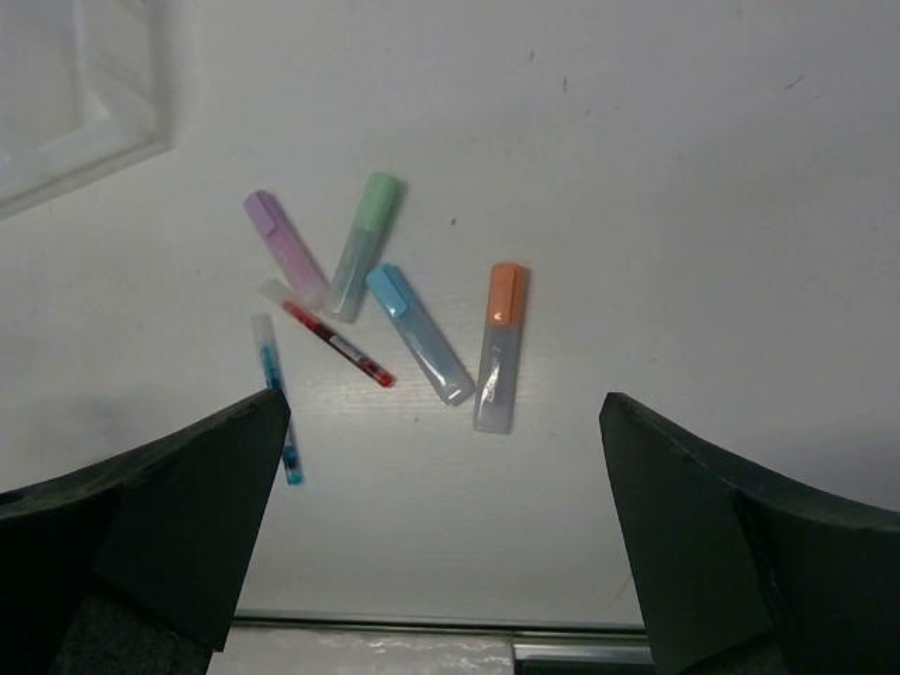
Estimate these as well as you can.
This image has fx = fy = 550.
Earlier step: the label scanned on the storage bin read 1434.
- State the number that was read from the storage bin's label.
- It was 1434.
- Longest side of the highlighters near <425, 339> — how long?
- 11.9cm
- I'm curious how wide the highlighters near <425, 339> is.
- 2.7cm
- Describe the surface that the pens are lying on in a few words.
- A scuffed, plain white surface.
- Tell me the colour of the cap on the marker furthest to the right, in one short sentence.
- The cap is orange.
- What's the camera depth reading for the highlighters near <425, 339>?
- 39.9cm
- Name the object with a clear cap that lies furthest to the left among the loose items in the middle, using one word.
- Pen
